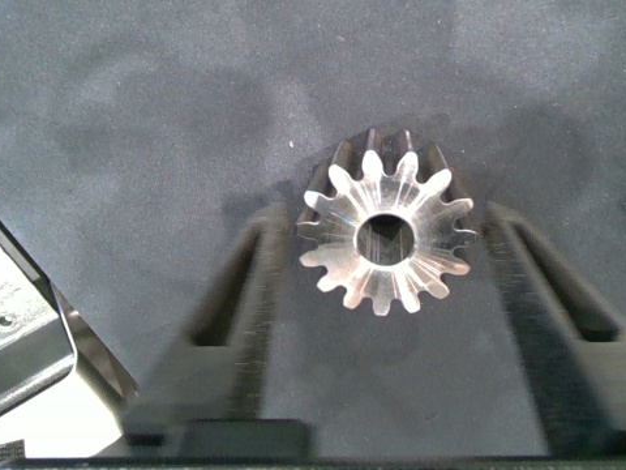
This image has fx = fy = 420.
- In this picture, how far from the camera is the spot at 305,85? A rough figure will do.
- 13 centimetres
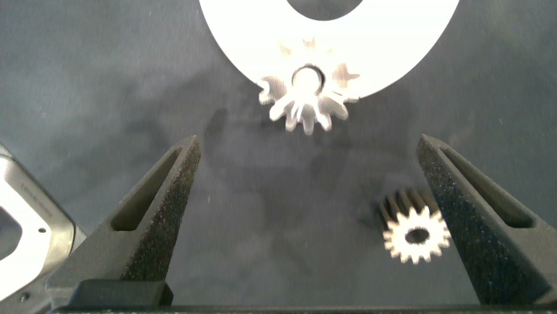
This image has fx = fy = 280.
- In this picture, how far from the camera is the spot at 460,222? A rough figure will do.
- 9 centimetres
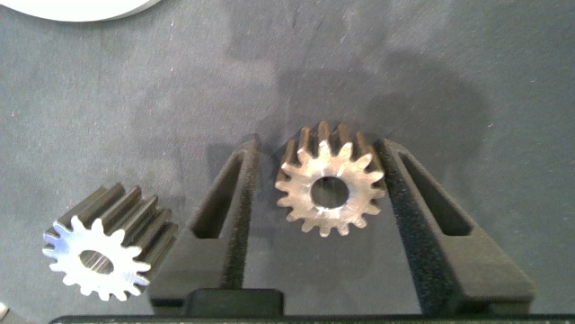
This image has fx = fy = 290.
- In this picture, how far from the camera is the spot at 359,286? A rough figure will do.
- 16 centimetres
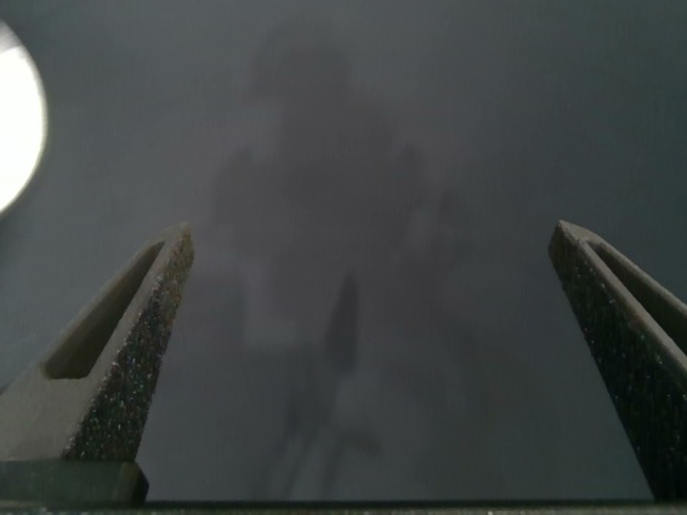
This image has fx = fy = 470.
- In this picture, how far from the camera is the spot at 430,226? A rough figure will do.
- 31 centimetres
